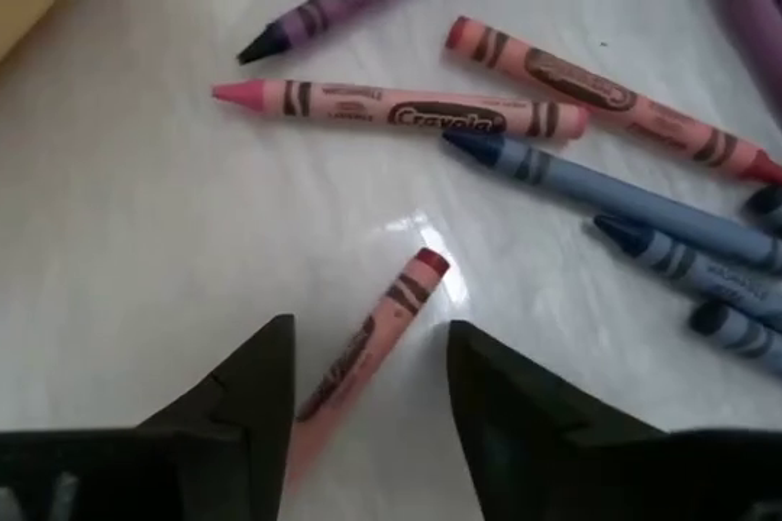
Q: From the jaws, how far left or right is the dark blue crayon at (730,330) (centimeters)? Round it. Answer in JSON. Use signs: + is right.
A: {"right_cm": 8}
